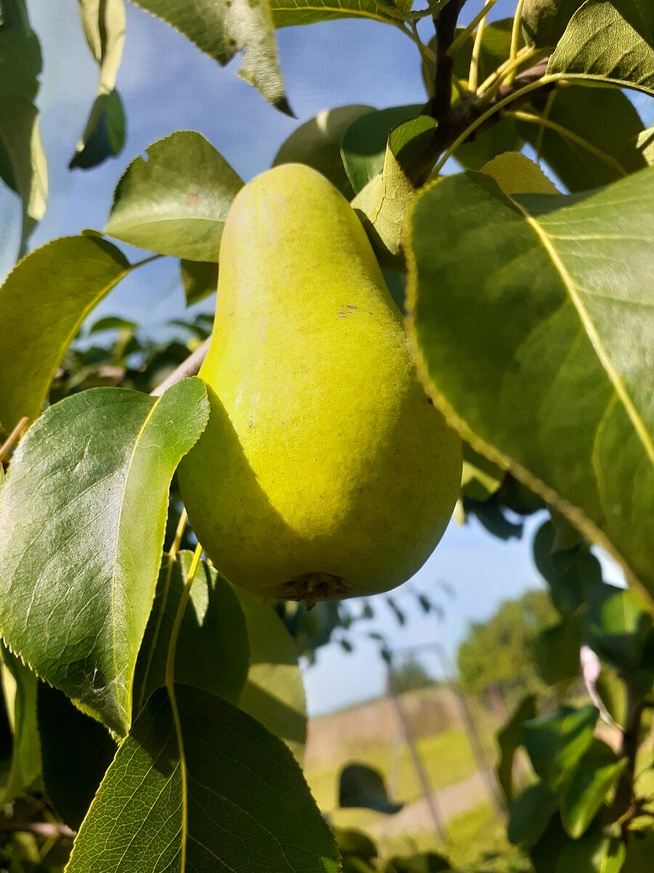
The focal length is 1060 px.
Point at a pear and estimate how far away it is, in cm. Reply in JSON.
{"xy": [312, 409], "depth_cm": 22.2}
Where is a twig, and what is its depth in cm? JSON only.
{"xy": [184, 368], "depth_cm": 28.4}
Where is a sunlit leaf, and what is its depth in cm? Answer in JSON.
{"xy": [174, 198], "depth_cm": 29.2}
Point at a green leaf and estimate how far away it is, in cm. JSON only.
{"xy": [274, 676], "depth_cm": 31.5}
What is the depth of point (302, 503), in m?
0.222
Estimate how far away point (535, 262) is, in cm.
20.6
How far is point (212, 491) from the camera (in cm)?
23.1
